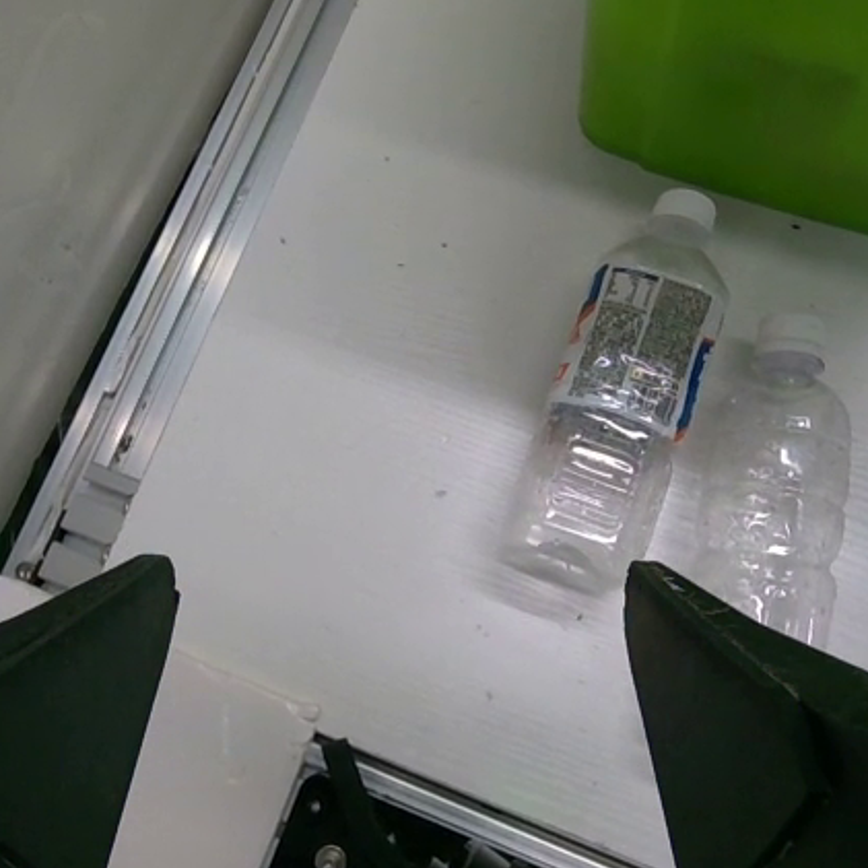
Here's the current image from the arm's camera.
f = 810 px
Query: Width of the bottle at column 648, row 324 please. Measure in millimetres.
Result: 61 mm.
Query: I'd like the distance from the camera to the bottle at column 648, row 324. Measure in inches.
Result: 14.1 in.
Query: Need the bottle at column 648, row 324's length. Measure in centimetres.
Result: 20.3 cm.
